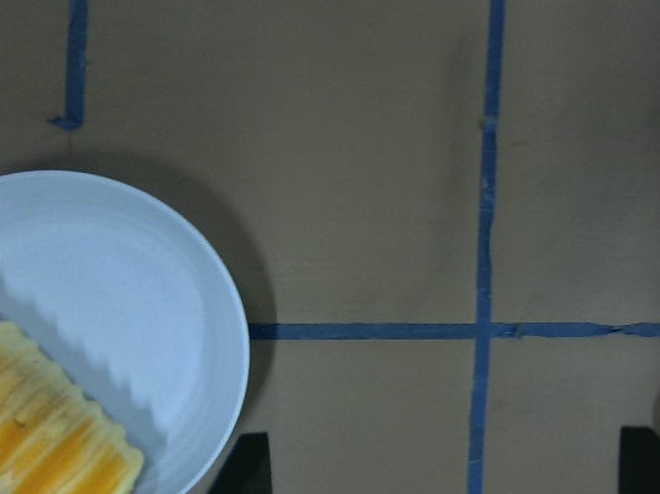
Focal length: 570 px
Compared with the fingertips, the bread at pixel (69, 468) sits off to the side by 0.177 m to the left.
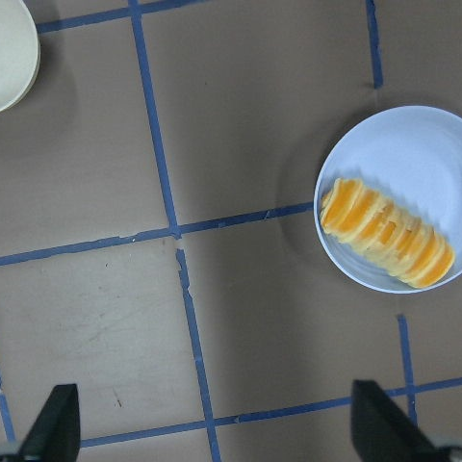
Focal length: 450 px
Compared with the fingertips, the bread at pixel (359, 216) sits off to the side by 0.170 m to the right.
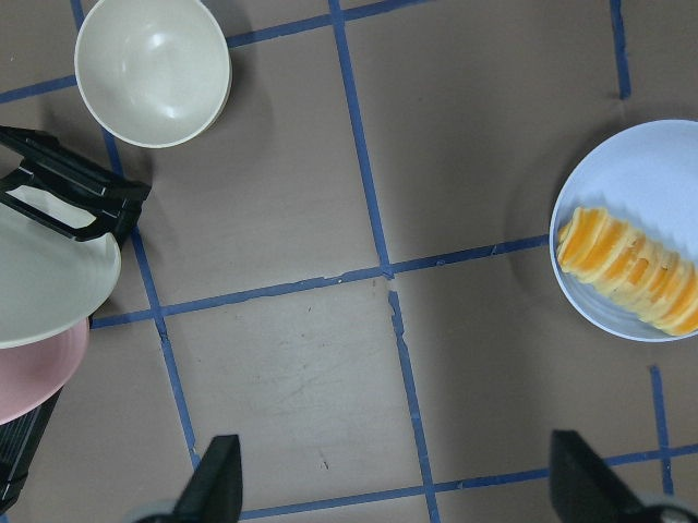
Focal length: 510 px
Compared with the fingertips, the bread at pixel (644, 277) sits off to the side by 0.238 m to the right.
